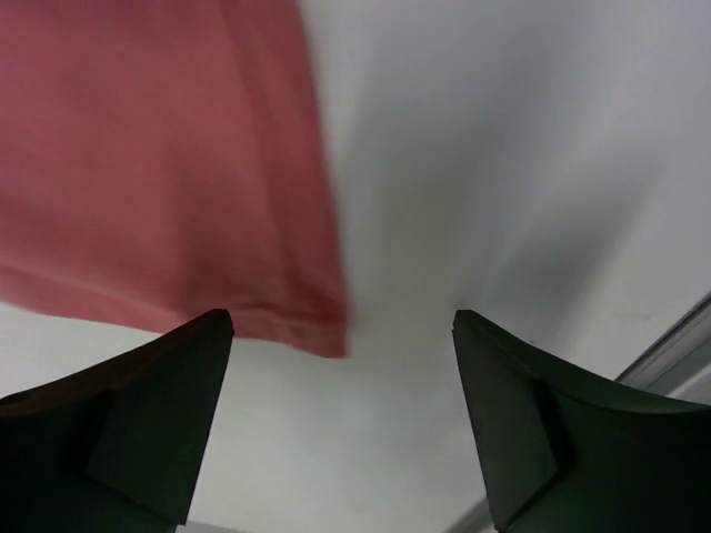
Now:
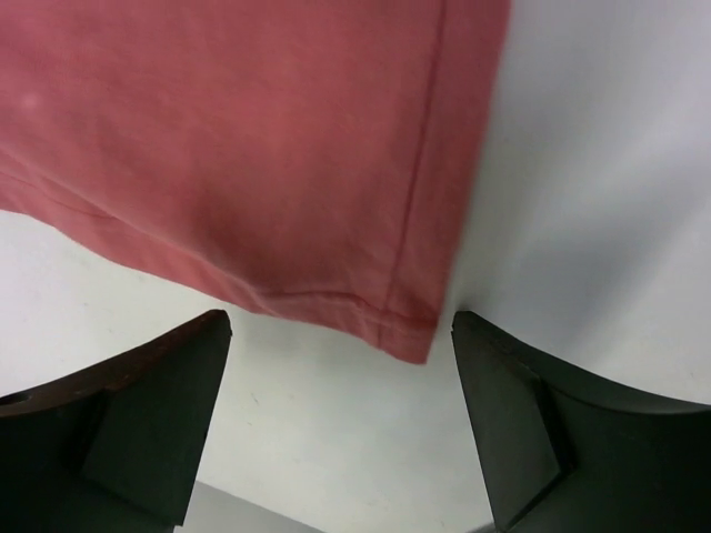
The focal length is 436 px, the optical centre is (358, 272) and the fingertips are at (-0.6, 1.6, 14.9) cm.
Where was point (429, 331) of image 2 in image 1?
[338, 324]
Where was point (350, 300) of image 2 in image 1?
[261, 308]
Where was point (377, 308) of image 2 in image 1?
[287, 310]
